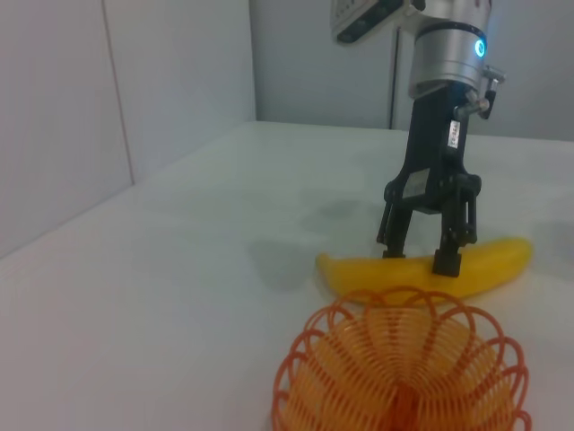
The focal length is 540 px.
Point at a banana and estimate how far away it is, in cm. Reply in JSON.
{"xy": [502, 260], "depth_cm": 44.4}
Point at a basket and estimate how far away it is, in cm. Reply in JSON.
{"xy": [404, 377], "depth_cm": 33.5}
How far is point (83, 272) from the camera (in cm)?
50.5
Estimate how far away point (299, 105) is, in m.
0.979
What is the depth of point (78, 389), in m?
0.362
